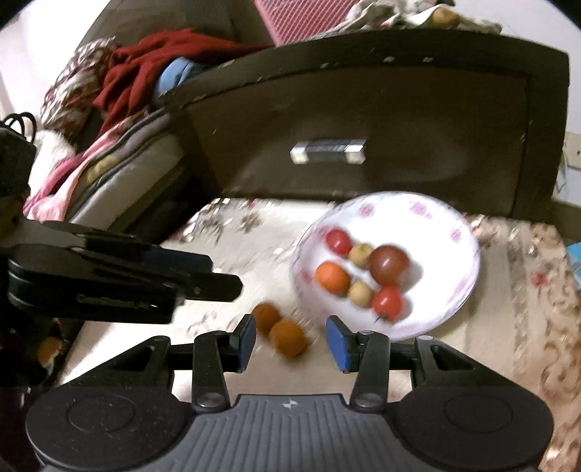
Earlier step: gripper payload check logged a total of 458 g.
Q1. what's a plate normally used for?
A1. serving or holding food

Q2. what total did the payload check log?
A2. The payload check logged 458 g.

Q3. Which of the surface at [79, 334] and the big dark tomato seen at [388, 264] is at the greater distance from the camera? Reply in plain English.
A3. The surface at [79, 334] is further.

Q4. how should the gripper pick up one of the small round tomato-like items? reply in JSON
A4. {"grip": "gentle", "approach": "from above, jaws on either side", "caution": "may be soft and can roll, so avoid squeezing hard"}

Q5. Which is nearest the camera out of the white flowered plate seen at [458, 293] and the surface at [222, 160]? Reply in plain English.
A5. The white flowered plate seen at [458, 293], by the look of it.

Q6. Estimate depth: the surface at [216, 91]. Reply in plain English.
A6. 30.7 cm.

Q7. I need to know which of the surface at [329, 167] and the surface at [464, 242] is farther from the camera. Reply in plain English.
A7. Looks like the surface at [329, 167].

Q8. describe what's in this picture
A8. A wrist or gripper camera view, with black gripper parts at the edges, of small tomato-like items on and beside a plate on a floral cloth, with a dark wooden panel and piled fabrics behind.

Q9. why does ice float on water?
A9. Ice is less dense than liquid water because its molecules spread out as it freezes.

